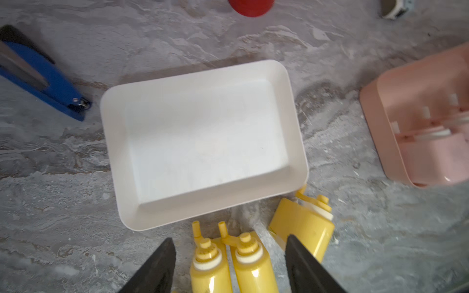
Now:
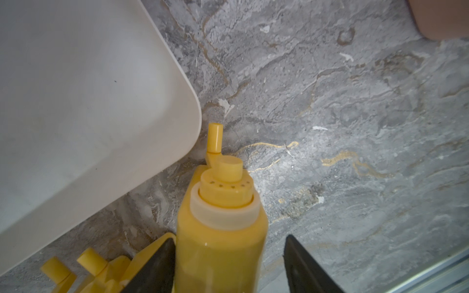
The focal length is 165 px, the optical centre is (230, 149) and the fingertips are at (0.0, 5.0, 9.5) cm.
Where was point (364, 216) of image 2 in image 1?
[358, 262]
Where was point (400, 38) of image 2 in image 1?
[377, 173]
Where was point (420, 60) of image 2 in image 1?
[385, 186]
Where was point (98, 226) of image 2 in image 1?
[216, 214]
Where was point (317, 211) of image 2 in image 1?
[334, 248]
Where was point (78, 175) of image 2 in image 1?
[224, 182]
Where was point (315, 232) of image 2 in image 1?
[330, 262]
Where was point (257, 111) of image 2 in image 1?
[315, 182]
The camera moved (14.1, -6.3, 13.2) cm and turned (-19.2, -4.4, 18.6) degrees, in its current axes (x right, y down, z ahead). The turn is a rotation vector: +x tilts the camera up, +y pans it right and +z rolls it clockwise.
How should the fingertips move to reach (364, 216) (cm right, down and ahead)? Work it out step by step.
Match in image 1: (358, 262)
Lens distortion: small, but non-square pixels can throw off triangulation
Depth ≈ 16.8 cm
Right of the camera ≈ 13.8 cm
Down from the camera ≈ 6.4 cm
Offset = (right, down, depth) − fingertips = (13.8, 6.4, 16.8) − (0.0, 5.0, 9.5) = (13.8, 1.4, 7.3) cm
If I closed now, would that point be between the fingertips? no
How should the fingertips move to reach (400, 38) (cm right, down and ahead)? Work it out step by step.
Match in image 1: (377, 173)
Lens distortion: small, but non-square pixels can throw off triangulation
Depth ≈ 12.8 cm
Right of the camera ≈ 13.2 cm
Down from the camera ≈ -8.2 cm
Offset = (right, down, depth) − fingertips = (13.2, -8.2, 12.8) − (0.0, 5.0, 9.5) = (13.2, -13.2, 3.3) cm
If I closed now, would that point be between the fingertips? no
